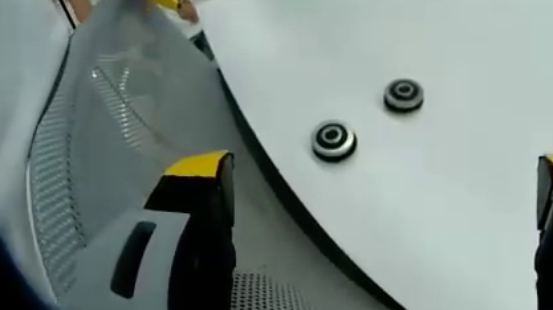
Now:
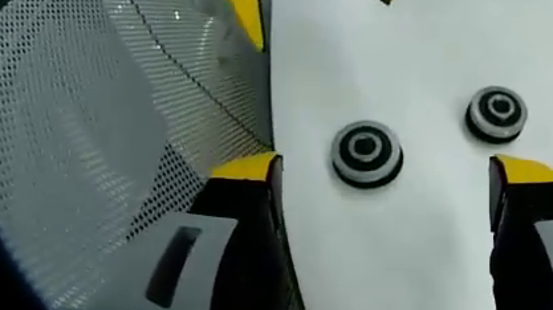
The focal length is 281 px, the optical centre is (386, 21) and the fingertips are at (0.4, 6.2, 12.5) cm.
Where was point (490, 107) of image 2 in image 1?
[397, 91]
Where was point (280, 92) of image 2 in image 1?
[251, 113]
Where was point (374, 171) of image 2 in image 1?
[341, 148]
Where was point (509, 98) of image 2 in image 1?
[409, 84]
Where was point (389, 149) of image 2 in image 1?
[346, 133]
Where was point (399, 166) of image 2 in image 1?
[355, 142]
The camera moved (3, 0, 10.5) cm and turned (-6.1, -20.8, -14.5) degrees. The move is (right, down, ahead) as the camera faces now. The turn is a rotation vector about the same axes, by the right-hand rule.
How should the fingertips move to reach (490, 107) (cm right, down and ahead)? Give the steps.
Same point in image 1: (397, 91)
Lens distortion: too large to triangulate
Depth by eye ~ 17.4 cm
Right of the camera ~ 7.0 cm
Down from the camera ~ 5.9 cm
Offset = (right, down, depth) - fingertips = (7.0, 5.9, 17.4) - (0.4, 6.2, 12.5) = (6.6, -0.3, 4.9) cm
Is that point where the fingertips would close? no
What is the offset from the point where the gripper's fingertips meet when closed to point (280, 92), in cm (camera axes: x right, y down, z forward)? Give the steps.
Same point in image 1: (251, 113)
Lens distortion: too large to triangulate
Depth by eye ~ 21.1 cm
Right of the camera ~ -8.6 cm
Down from the camera ~ 5.8 cm
Offset = (right, down, depth) - fingertips = (-8.6, 5.8, 21.1) - (0.4, 6.2, 12.5) = (-9.0, -0.4, 8.6) cm
Is that point where the fingertips would close? no
